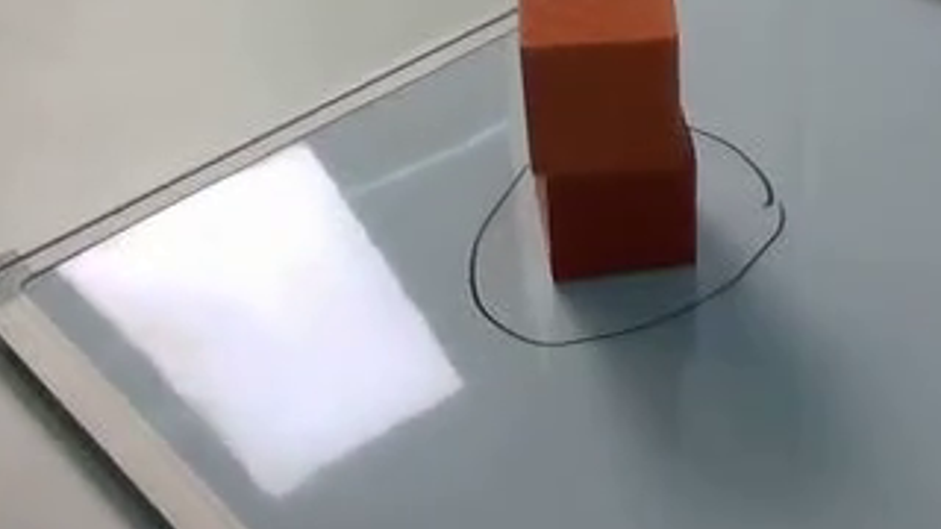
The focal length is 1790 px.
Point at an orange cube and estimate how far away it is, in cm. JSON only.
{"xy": [598, 36], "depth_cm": 54.6}
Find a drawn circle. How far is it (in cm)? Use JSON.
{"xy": [742, 213], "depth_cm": 63.6}
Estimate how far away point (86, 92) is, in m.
0.728
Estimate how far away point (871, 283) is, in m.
0.604
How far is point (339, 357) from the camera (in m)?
0.592
